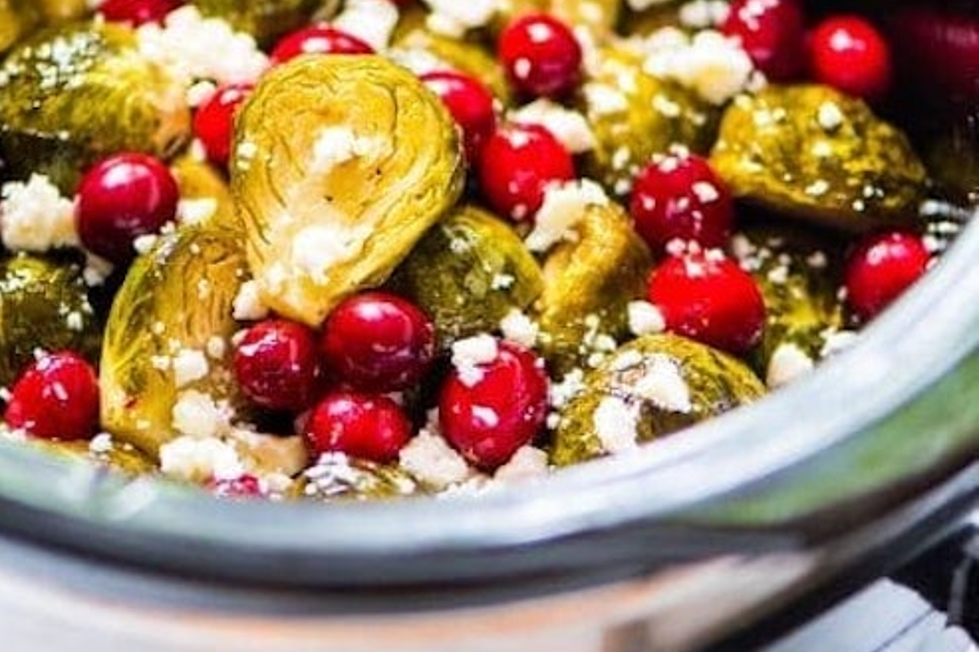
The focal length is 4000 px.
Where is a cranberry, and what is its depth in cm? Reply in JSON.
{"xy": [495, 406], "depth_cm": 55.3}
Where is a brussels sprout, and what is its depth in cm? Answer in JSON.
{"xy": [338, 175], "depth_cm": 56.1}
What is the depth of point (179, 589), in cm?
44.6
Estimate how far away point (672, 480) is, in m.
0.451
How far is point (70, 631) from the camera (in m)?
0.458
